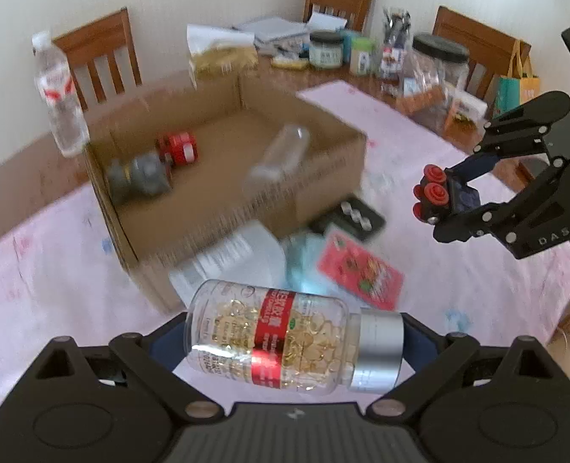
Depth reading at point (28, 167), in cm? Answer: around 43.5cm
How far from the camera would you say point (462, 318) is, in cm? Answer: around 25.4cm
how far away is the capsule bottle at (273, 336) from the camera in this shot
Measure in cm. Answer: around 11.0cm
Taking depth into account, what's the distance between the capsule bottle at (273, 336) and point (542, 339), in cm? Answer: around 29.6cm
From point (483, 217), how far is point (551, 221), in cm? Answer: around 5.1cm
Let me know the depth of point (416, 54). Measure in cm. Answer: around 39.2cm
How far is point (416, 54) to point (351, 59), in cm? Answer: around 22.0cm
